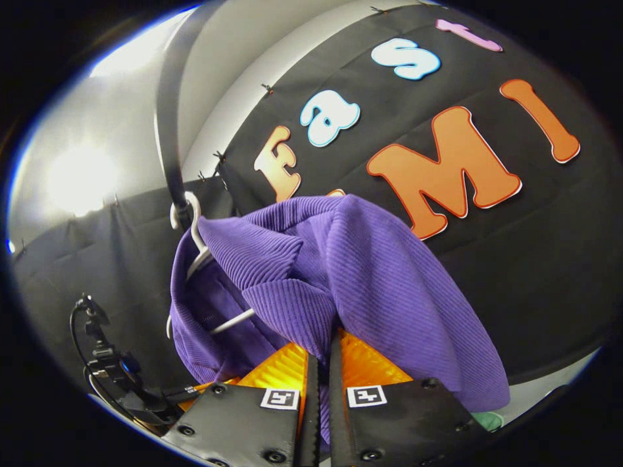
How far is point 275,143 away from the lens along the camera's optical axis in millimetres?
812

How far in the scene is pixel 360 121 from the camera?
582 mm

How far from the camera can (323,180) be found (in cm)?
71.5

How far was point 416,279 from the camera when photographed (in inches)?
4.92

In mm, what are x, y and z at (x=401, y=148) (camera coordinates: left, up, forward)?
(-254, 279, 517)

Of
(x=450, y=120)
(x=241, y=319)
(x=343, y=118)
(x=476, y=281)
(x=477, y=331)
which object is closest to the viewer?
(x=477, y=331)

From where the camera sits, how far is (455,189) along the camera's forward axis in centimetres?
45.6

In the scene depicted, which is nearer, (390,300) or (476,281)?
(390,300)

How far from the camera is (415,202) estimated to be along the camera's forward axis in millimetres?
537

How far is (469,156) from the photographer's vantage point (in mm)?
405

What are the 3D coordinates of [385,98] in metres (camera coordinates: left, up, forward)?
(-0.225, 0.486, 0.507)

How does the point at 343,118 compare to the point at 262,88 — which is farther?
the point at 262,88

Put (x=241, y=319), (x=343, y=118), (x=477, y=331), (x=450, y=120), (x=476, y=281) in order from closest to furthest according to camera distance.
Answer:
(x=477, y=331) < (x=241, y=319) < (x=450, y=120) < (x=476, y=281) < (x=343, y=118)

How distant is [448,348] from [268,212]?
0.639 ft

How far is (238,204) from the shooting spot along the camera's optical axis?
959 mm

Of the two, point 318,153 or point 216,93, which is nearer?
point 318,153

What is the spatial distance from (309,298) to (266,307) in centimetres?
2.6

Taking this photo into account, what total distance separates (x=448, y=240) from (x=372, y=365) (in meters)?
0.56

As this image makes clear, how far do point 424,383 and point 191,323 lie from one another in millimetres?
180

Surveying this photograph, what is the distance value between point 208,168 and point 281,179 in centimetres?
56.0

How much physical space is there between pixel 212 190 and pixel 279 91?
670 millimetres

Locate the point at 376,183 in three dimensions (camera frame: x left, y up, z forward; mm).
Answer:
(-196, 172, 600)

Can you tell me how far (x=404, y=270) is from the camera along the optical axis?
0.13 m
